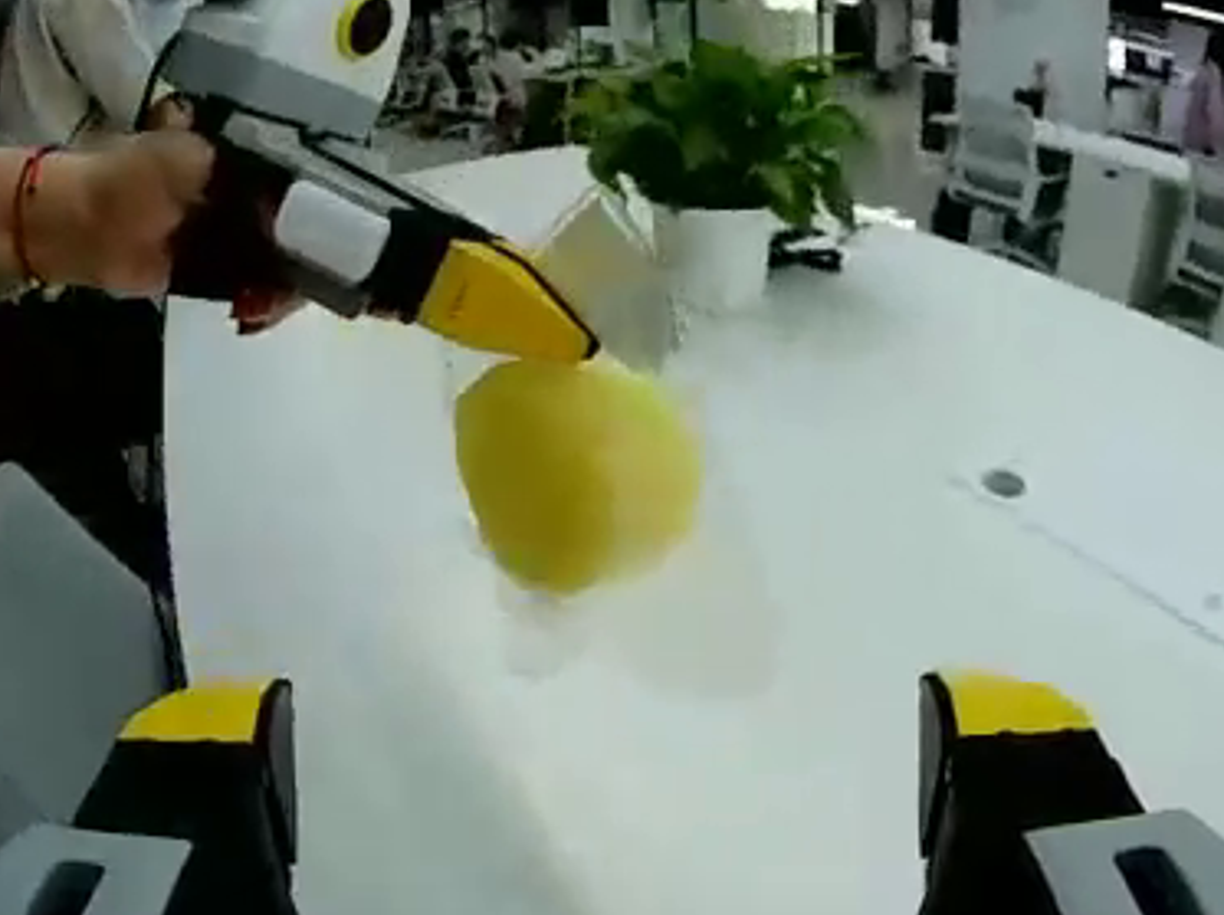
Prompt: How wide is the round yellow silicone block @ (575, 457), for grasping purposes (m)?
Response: Approx. 0.074 m

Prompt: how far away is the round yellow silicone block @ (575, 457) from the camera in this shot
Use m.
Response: Approx. 0.202 m

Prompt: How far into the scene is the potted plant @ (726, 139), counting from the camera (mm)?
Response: Approx. 719 mm

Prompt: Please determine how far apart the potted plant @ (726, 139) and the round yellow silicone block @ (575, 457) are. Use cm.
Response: Approx. 60.8 cm

